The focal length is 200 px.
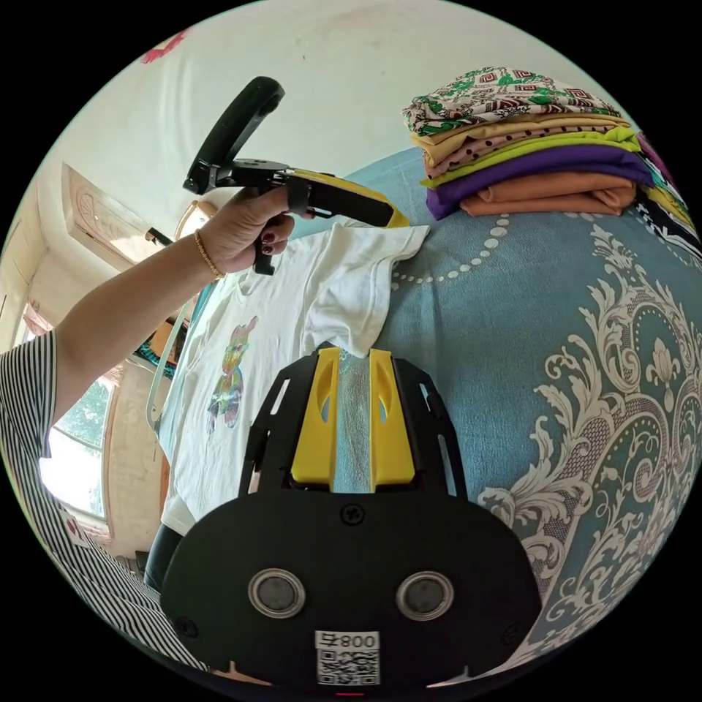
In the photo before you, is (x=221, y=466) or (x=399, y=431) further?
(x=221, y=466)

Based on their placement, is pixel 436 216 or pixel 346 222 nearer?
pixel 436 216

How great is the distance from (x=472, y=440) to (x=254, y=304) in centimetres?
50.3

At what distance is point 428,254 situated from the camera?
224mm

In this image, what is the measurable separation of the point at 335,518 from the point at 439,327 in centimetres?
17.5

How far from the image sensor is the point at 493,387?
133 millimetres

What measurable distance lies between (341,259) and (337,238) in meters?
0.077

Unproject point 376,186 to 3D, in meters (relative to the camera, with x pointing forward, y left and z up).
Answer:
(0.369, -0.055, 0.385)

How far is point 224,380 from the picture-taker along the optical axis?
39.8 centimetres

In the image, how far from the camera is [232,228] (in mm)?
150

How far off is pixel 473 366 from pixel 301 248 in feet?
1.392

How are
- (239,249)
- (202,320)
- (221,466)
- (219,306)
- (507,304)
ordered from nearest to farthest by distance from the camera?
(507,304) < (239,249) < (221,466) < (219,306) < (202,320)

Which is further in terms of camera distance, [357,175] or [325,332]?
[357,175]

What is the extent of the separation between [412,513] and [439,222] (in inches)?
12.42

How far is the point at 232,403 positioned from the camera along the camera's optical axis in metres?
0.345

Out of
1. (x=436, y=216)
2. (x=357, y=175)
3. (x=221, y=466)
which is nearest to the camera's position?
(x=436, y=216)

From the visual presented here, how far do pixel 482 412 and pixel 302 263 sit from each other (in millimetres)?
400

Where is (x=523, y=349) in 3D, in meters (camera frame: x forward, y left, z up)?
(0.128, -0.136, 0.005)

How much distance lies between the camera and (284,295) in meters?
0.383

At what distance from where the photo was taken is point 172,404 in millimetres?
656

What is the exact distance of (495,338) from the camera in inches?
5.72

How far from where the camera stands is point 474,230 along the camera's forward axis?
0.643 feet

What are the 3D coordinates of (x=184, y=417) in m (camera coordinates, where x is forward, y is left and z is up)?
(0.485, 0.521, -0.194)
